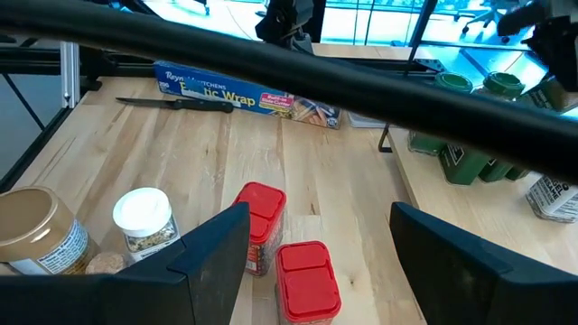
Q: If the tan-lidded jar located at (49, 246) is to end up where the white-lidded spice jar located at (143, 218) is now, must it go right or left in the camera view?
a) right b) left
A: a)
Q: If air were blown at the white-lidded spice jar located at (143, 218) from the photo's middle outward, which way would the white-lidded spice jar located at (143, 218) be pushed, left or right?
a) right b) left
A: b)
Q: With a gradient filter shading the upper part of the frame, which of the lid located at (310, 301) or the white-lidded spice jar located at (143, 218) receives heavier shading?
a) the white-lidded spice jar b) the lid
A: a)
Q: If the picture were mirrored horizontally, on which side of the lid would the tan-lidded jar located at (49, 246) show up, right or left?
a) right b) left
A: a)
